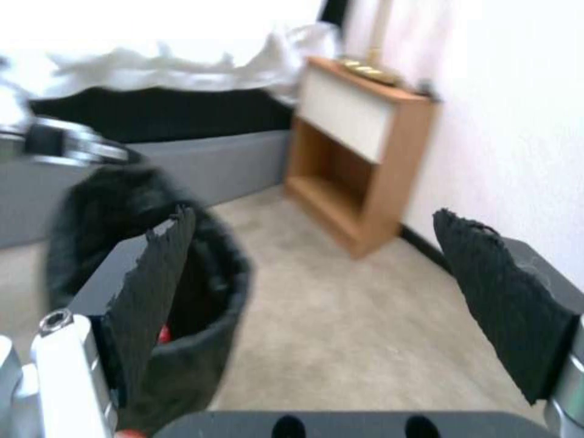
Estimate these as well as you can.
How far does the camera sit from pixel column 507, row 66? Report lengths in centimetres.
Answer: Estimated at 94.5 centimetres.
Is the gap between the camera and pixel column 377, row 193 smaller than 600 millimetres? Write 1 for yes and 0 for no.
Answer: 0
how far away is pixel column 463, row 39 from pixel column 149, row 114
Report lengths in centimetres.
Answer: It comes to 104.2 centimetres.
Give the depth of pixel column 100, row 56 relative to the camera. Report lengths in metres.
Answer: Roughly 0.662 metres.
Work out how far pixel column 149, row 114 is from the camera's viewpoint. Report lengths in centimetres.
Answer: The depth is 84.3 centimetres.
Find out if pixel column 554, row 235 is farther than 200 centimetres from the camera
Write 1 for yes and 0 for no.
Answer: 0
